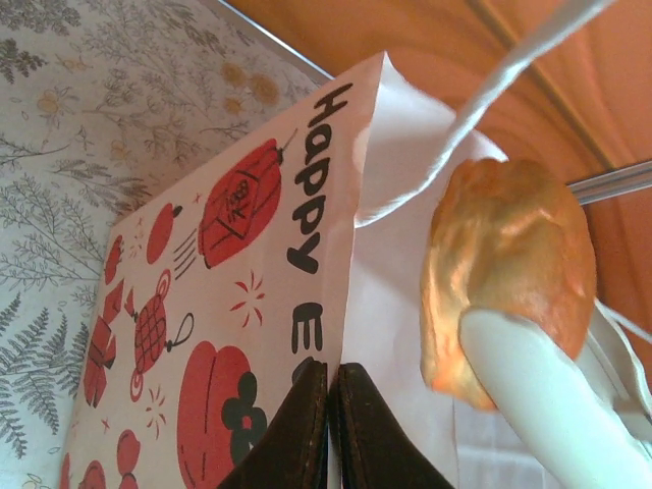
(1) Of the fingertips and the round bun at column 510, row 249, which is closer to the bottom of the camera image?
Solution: the fingertips
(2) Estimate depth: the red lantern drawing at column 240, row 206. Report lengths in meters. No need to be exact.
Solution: 0.15 m
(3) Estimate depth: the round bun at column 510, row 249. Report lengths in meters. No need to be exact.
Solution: 0.12 m
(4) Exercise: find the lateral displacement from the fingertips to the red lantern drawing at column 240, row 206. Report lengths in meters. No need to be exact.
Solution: left: 0.04 m
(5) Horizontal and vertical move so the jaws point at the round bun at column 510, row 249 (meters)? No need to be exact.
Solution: right: 0.05 m and up: 0.02 m
